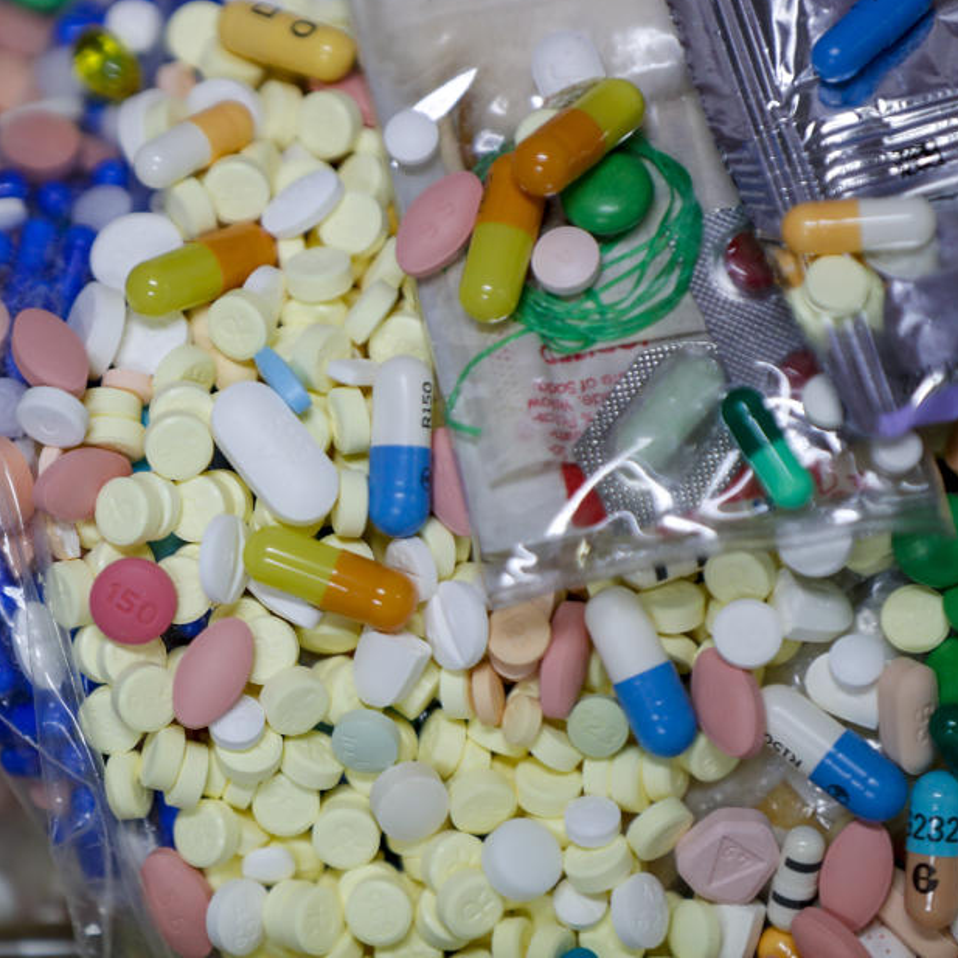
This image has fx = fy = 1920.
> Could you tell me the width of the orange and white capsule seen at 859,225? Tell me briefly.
The orange and white capsule seen at 859,225: about 0.2 inches.
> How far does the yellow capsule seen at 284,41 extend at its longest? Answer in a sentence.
It comes to about 0.6 inches.
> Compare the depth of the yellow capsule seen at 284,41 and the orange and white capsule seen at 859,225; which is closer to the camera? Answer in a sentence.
It's the orange and white capsule.
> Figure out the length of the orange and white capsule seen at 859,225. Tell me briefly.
0.6 inches end to end.
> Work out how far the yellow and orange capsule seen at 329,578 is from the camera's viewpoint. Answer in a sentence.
I'd say 7.5 inches.
